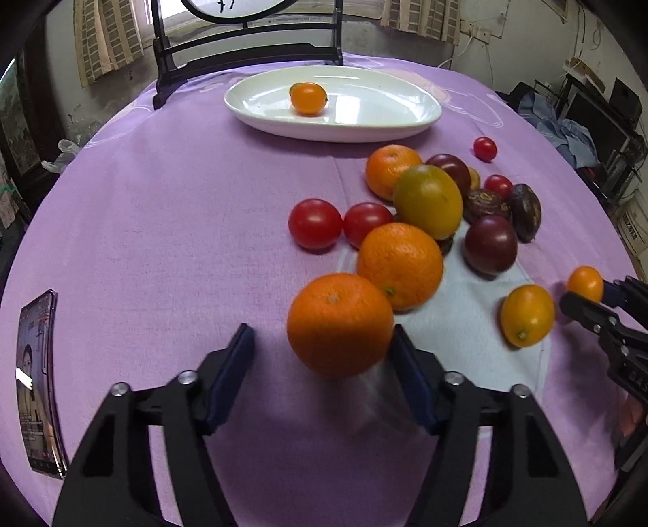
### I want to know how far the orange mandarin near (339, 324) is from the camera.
approx. 9.0 cm

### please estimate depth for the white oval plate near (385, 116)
approx. 24.6 cm

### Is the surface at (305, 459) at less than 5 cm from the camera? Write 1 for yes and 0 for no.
0

